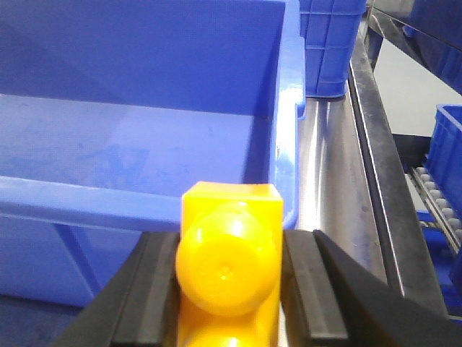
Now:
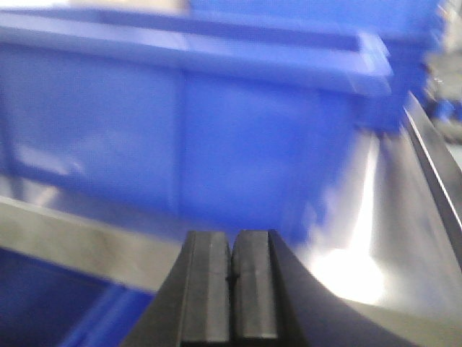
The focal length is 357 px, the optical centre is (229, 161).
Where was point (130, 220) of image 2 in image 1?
[51, 331]
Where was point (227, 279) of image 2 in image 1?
on the gripper
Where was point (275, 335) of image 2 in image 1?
on the gripper
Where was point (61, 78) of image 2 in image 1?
out of view
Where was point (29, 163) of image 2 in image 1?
out of view
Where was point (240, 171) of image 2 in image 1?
hidden
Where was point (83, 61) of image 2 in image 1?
out of view
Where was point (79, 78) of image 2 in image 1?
out of view
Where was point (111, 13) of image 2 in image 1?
out of view
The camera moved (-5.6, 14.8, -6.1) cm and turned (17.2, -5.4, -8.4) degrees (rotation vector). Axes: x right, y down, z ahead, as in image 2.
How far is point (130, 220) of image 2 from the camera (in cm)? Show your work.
In image 1: (51, 331)
Lens distortion: small
With the camera's turn undone = (51, 331) rotated by (-17.2, 5.4, 8.4) degrees = (26, 442)
Disparity in y = 442 - 220 = 222 px
Pixels from centre = 442 - 161 = 281 px
Depth = (focal length * move down - pixels from centre * move ahead) / disparity = (357 * 14.8 - 281 * (-6.1)) / 222 = (5283.6 - (-1714.1)) / 222 = 6997.7 / 222 = 31.5 cm
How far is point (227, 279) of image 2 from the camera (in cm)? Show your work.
In image 1: it moves with the camera, so can't triangulate
Depth by eye ≈ 9.0 cm
